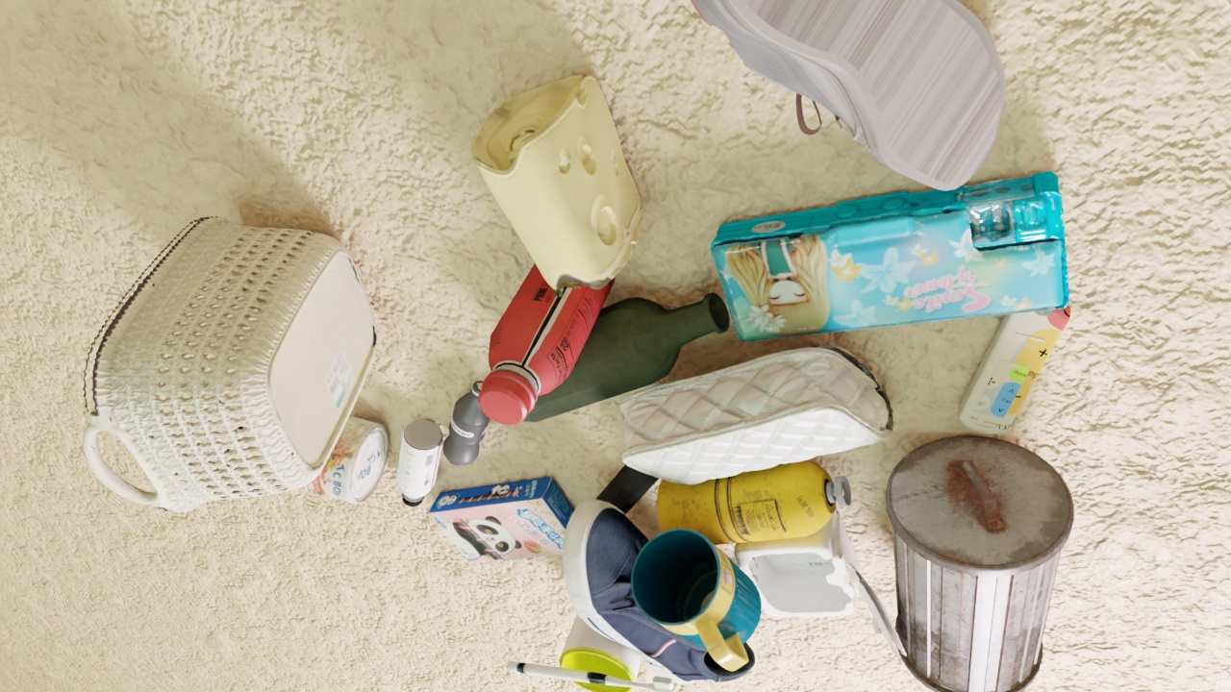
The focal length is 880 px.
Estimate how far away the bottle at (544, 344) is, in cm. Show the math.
Opposite edges: (567, 286), (502, 424)
Physical size across the view ≈ 11.2 cm
Size in the image = √((567 − 502)² + (424 − 286)²) = 153 px
Distance from the camera = focal length × physical size ÷ size in the image = 880 × 11.2 ÷ 153 = 64.4 cm
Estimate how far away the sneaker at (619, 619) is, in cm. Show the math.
Opposite edges: (575, 508), (733, 679)
Physical size across the view ≈ 23.0 cm
Size in the image = √((733 − 575)² + (679 − 508)²) = 233 px
Distance from the camera = focal length × physical size ÷ size in the image = 880 × 23.0 ÷ 233 = 86.9 cm
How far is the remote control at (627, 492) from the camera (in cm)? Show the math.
Opposite edges: (597, 498), (657, 479)
Physical size across the view ≈ 6.2 cm
Size in the image = √((657 − 597)² + (498 − 479)²) = 63 px
Distance from the camera = focal length × physical size ÷ size in the image = 880 × 6.2 ÷ 63 = 86.6 cm
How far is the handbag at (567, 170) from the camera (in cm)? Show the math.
Opposite edges: (525, 91), (599, 288)
Physical size across the view ≈ 14.4 cm
Size in the image = √((599 − 525)² + (288 − 91)²) = 210 px
Distance from the camera = focal length × physical size ÷ size in the image = 880 × 14.4 ÷ 210 = 60.3 cm
